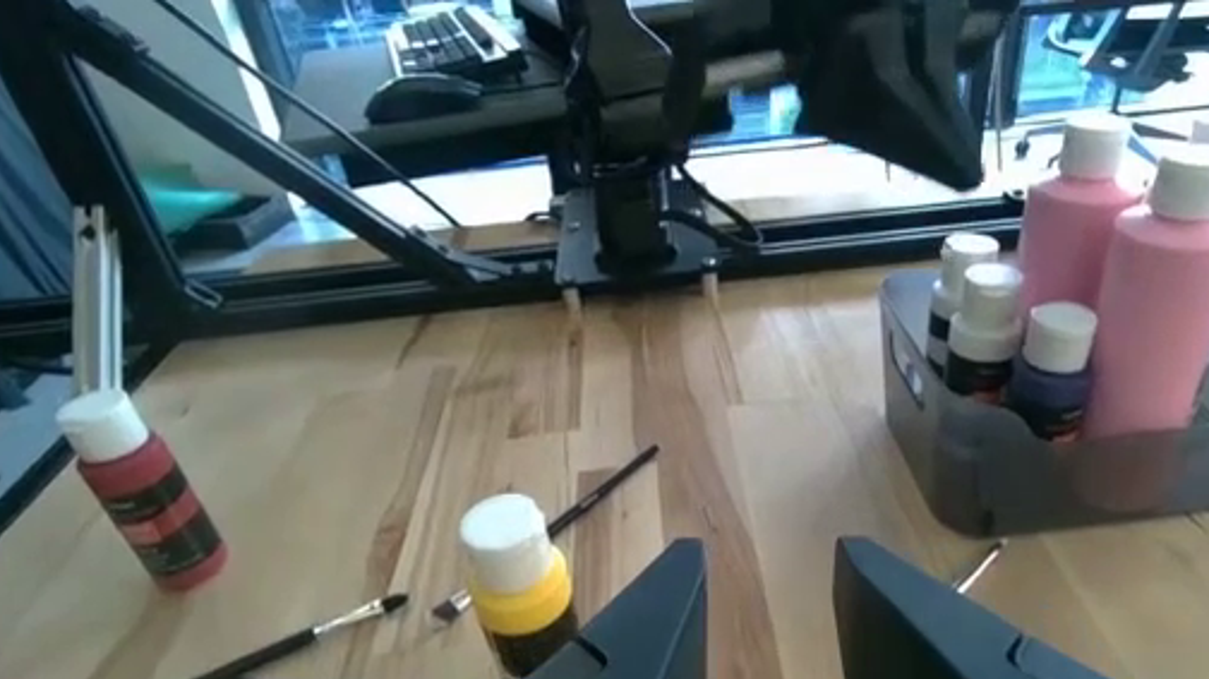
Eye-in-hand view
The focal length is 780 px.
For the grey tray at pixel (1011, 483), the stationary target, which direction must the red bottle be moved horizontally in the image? right
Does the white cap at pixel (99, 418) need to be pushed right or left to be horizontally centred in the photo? right
